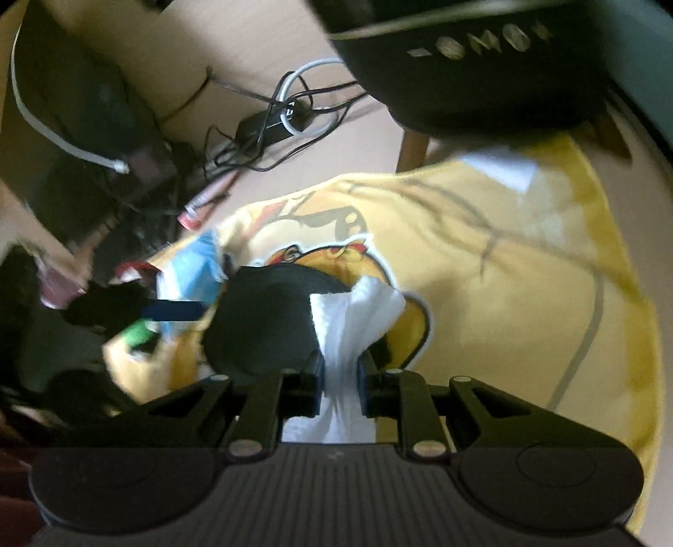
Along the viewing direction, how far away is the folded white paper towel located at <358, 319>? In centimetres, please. Approximately 14.6 cm
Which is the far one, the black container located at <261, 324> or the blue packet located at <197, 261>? The blue packet
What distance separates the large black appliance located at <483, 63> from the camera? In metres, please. Approximately 0.118 m
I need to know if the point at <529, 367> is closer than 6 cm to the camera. No
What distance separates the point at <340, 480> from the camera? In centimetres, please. Approximately 4.6 cm
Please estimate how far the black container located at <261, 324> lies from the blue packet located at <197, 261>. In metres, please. Approximately 0.122 m
